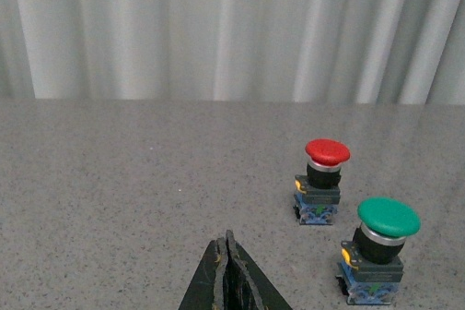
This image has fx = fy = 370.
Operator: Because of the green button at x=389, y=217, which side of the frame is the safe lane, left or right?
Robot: left
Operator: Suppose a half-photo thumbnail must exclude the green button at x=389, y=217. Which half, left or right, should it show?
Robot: left
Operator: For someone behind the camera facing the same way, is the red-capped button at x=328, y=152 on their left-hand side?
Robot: no
